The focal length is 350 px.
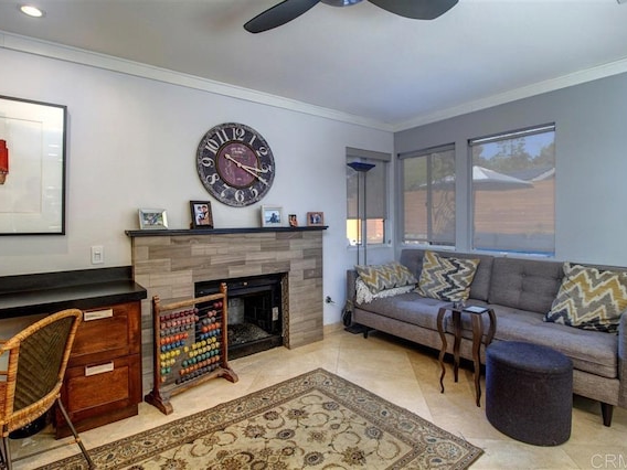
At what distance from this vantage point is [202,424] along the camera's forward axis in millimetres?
2195

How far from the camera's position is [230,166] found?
317 centimetres

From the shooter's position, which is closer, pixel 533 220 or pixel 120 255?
pixel 120 255

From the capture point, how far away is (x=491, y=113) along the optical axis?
3.62m

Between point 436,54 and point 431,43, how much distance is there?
195 millimetres

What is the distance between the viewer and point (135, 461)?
1854 mm

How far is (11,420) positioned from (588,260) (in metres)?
4.00

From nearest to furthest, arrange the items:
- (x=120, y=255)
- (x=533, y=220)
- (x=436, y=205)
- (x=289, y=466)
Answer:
(x=289, y=466), (x=120, y=255), (x=533, y=220), (x=436, y=205)

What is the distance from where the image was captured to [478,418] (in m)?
2.29

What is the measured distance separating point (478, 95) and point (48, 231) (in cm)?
391

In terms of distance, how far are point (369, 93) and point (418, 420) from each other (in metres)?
2.83

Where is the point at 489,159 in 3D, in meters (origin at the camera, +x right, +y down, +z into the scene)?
(1.87, -0.80, 3.76)

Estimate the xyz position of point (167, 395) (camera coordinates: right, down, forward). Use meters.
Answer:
(-1.03, 1.13, 2.43)

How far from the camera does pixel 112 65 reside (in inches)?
101

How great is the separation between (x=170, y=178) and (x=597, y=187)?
3559 millimetres

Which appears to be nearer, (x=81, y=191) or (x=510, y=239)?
(x=81, y=191)

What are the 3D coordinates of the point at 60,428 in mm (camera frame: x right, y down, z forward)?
(-1510, 1155, 2041)

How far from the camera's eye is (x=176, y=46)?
2.44 meters

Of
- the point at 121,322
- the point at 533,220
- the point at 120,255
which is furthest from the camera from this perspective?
the point at 533,220

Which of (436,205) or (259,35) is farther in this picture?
(436,205)

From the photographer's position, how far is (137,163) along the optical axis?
2707 mm

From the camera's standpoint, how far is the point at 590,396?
88.5 inches

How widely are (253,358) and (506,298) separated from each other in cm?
242
